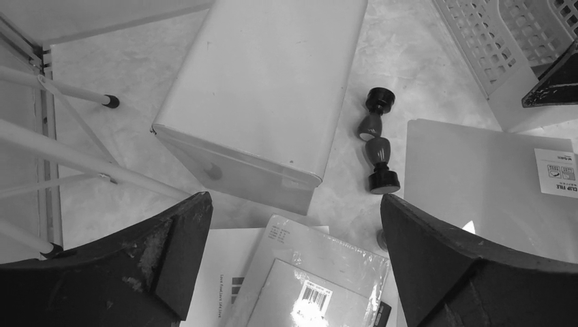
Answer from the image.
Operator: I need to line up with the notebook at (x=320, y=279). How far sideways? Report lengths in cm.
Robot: I'd say 3.0 centimetres to the right.
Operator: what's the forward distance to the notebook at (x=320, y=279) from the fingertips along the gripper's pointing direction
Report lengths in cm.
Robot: Something like 3.1 centimetres.
